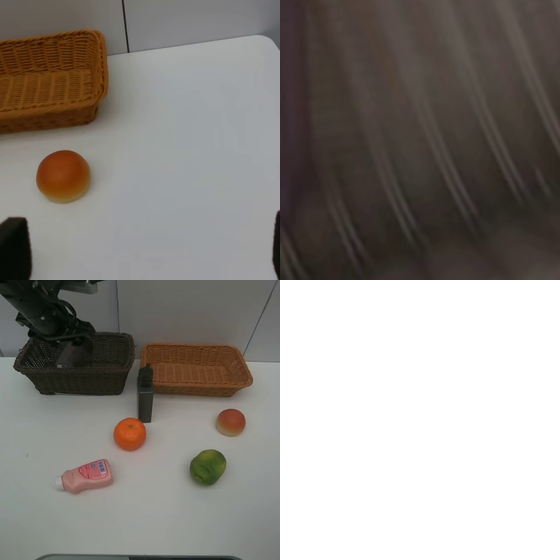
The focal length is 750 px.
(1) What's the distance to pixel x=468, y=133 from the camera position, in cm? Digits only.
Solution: 29.0
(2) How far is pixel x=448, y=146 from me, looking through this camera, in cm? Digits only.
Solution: 28.9
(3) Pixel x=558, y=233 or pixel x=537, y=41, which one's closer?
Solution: pixel x=558, y=233
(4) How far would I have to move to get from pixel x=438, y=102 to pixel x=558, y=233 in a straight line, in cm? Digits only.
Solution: 7.4
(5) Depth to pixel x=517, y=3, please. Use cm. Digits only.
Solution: 29.6
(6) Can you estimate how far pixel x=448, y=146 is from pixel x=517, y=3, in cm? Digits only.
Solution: 6.4
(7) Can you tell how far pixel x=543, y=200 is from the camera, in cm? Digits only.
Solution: 28.6
